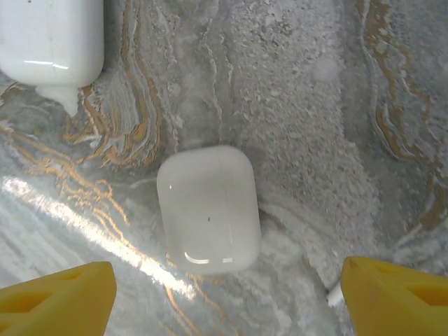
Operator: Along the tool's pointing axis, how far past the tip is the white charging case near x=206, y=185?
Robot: ~1.5 inches
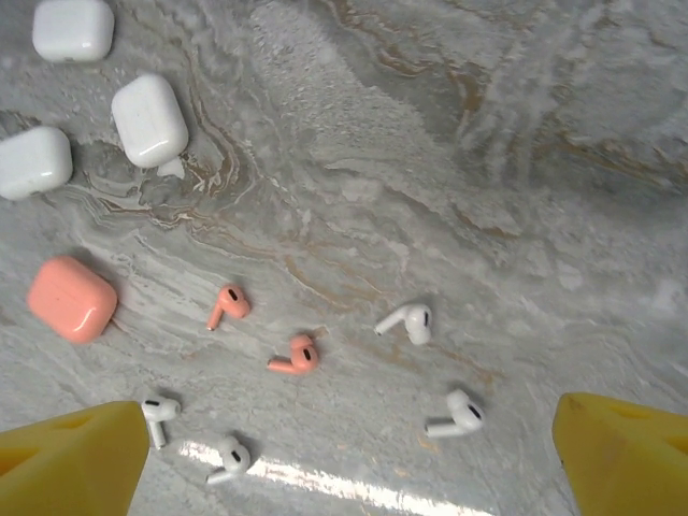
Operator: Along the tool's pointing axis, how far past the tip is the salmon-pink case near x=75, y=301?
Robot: ~6.3 inches
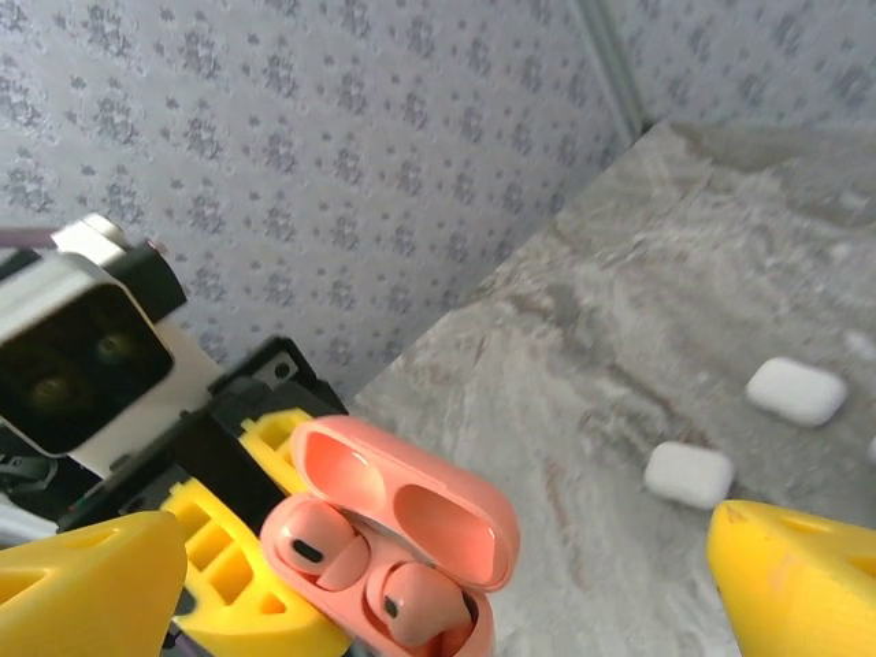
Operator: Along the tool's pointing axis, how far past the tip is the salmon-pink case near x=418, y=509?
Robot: ~0.8 inches
